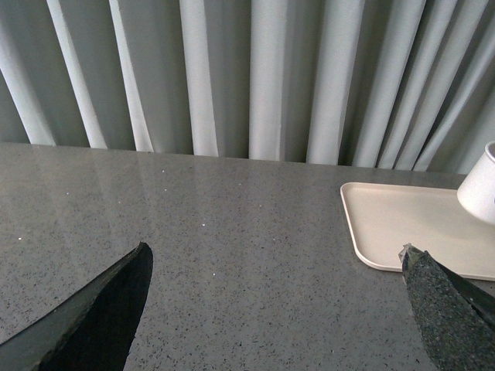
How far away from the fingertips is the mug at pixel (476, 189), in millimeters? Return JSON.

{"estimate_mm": 411}

